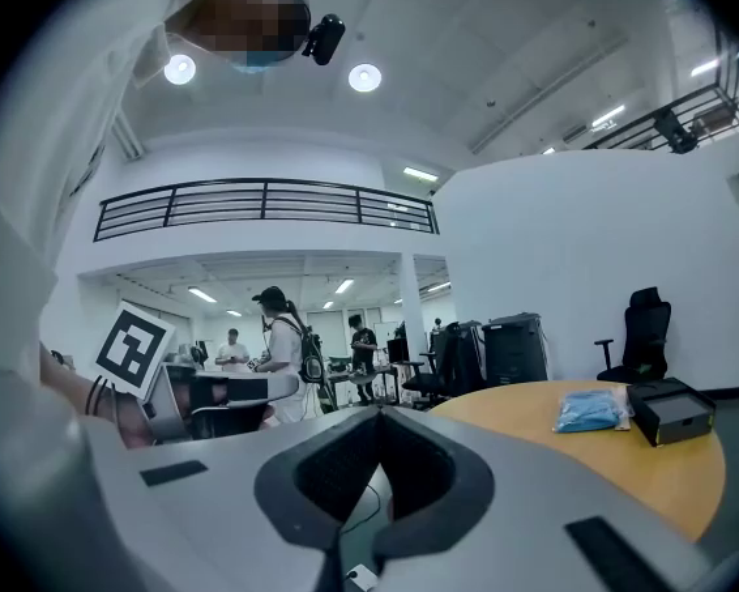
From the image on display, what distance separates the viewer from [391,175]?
515.7 cm

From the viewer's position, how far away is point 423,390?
74.65 inches

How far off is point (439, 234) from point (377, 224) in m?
1.193

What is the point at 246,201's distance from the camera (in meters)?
2.611

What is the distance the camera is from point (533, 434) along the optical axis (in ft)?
1.248

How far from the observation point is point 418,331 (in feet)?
9.343

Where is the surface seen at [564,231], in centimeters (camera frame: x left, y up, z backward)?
(-205.7, 72.8, -150.0)

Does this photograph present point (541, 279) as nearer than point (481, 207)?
Yes

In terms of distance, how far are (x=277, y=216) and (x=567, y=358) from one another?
4145 millimetres

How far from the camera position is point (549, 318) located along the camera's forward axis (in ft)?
5.577

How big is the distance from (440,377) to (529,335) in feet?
3.200

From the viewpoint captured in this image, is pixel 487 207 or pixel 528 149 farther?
pixel 528 149

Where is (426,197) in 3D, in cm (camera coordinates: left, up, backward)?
(-165.0, 295.1, -544.5)

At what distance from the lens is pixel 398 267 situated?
3116 mm

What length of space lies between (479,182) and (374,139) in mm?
2443

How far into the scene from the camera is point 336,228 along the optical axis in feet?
9.139

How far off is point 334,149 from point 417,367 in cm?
411.6

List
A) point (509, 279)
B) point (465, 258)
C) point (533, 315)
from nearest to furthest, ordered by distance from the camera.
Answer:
point (533, 315)
point (509, 279)
point (465, 258)

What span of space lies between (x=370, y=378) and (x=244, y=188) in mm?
3375

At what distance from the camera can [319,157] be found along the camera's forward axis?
3.269m

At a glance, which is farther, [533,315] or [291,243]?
[291,243]

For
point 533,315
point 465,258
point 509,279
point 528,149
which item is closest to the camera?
point 533,315

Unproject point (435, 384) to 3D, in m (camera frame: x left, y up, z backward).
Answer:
(-0.692, -0.941, -1.894)
